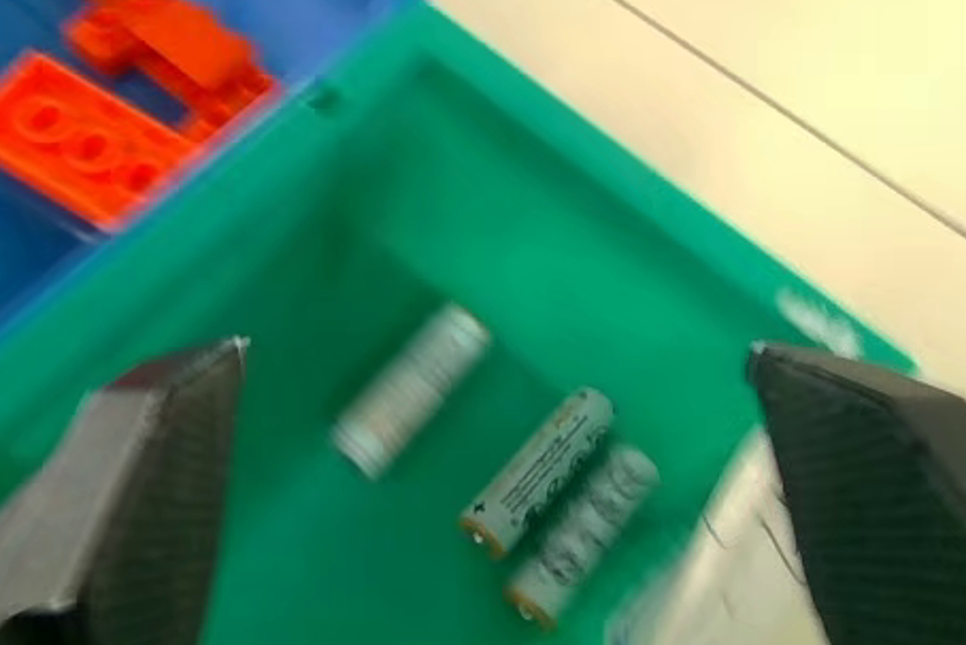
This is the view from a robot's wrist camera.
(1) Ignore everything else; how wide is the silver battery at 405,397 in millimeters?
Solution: 17 millimetres
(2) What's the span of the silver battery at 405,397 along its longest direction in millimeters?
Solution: 50 millimetres
